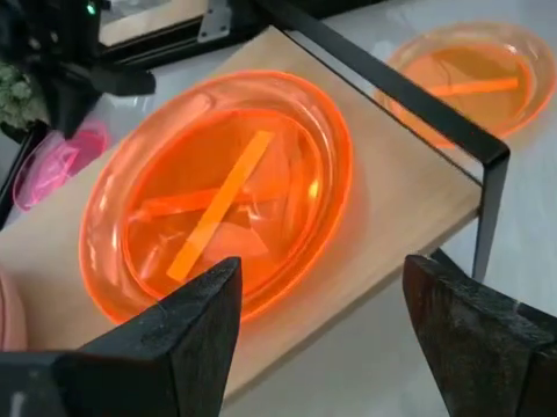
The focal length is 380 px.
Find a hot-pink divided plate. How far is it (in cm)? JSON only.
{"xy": [59, 158], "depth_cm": 55.2}
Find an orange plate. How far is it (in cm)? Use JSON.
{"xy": [230, 168], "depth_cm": 21.3}
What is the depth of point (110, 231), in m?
0.215
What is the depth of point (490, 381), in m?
0.068
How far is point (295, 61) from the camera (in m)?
0.241
